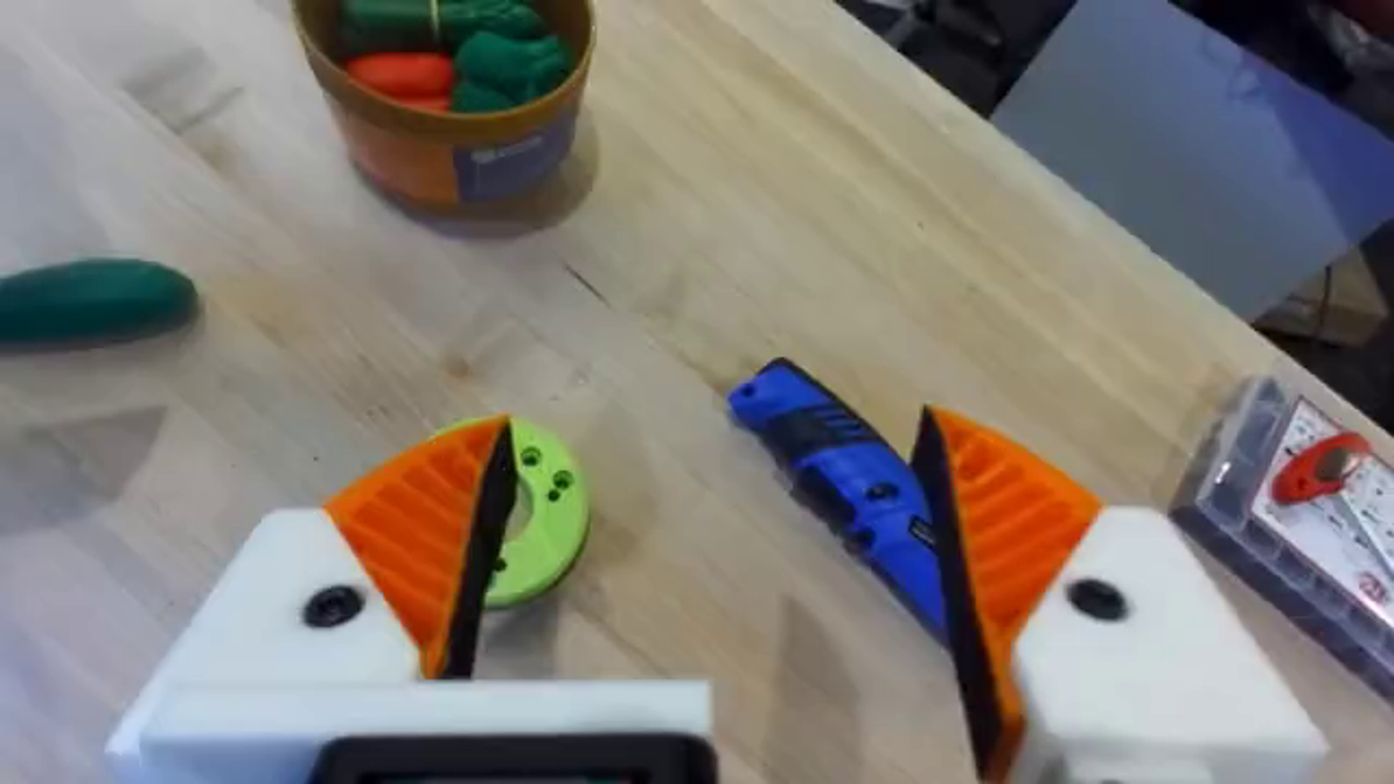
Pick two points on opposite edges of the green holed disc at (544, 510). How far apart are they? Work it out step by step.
Real size ≈ 7.6 cm
Opposite edges: (532, 597), (555, 436)
Size in pixels = √((555 - 532)² + (597 - 436)²) = 163 px
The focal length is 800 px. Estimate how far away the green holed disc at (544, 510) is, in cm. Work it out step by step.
Distance from the camera = focal length × real size / size in pixels = 800 × 7.6 / 163 = 37.3 cm
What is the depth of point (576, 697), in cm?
9.6
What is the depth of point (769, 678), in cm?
38.3
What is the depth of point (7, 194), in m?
0.395
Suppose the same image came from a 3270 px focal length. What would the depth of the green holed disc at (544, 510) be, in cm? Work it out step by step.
Distance from the camera = focal length × real size / size in pixels = 3270 × 7.6 / 163 = 152.5 cm
